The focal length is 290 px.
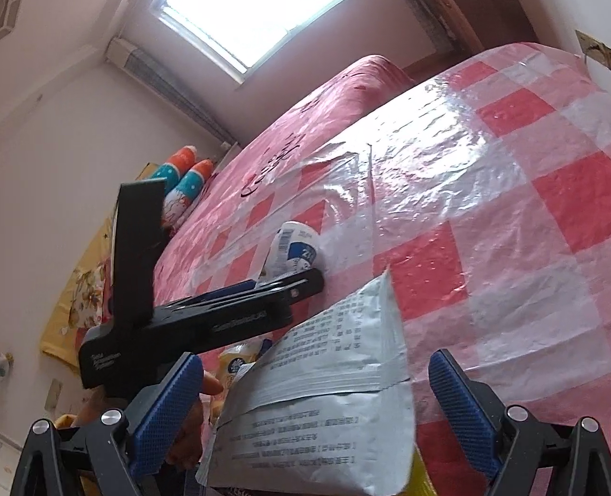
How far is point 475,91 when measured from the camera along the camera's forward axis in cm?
21.7

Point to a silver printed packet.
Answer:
(316, 425)

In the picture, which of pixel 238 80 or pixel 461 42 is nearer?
pixel 461 42

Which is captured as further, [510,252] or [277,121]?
[277,121]

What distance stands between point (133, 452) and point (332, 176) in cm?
30.8

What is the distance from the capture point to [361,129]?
348mm

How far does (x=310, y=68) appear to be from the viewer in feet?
7.398

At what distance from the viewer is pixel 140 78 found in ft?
7.855

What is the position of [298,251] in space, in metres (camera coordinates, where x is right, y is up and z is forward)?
(-0.005, -0.002, 0.221)

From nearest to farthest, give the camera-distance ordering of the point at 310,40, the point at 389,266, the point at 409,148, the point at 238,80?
the point at 389,266
the point at 409,148
the point at 310,40
the point at 238,80

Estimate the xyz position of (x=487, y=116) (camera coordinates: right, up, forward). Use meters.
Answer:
(0.144, 0.111, 0.186)

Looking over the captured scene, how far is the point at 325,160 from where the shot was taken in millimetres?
368

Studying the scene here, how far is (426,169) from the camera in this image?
206mm

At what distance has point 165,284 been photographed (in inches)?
49.87

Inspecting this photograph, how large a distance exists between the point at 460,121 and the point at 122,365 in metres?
0.296

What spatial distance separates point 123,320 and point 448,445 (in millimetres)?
164

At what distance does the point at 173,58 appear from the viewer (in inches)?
92.16

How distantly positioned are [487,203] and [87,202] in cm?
273.2
